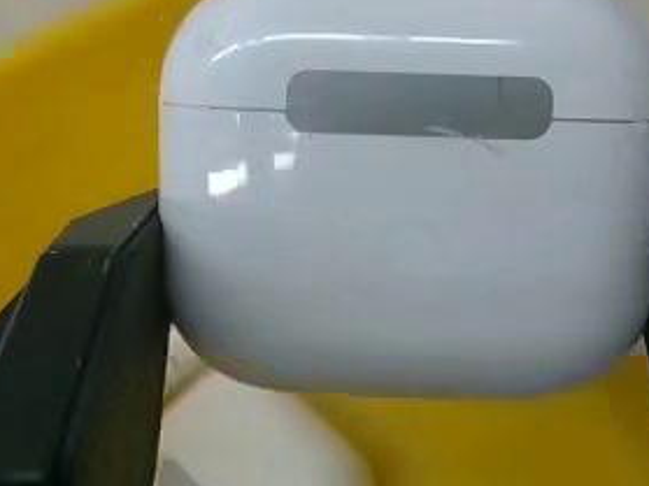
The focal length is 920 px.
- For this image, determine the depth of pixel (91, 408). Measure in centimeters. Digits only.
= 6.7
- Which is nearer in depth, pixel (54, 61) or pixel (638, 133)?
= pixel (638, 133)
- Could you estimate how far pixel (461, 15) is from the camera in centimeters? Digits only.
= 8.3
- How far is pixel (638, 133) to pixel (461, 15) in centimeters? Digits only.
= 1.9
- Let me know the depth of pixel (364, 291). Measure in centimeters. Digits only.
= 8.6
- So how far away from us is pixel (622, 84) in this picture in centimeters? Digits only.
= 8.3
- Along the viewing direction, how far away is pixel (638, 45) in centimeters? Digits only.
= 8.4
